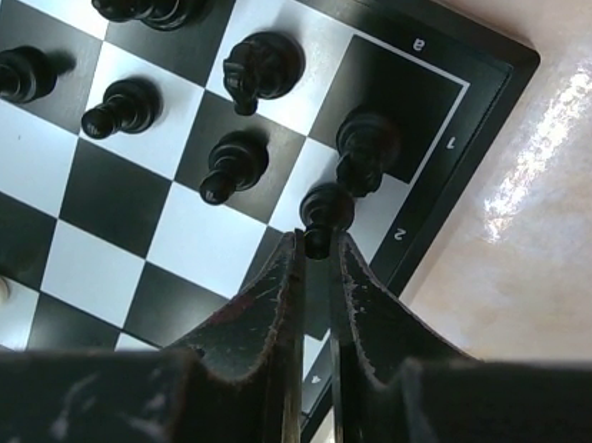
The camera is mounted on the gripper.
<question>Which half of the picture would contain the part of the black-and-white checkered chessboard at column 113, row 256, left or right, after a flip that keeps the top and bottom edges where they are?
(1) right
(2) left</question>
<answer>(1)</answer>
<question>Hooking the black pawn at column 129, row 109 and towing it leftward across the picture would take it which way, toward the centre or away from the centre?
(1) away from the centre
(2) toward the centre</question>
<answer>(1)</answer>
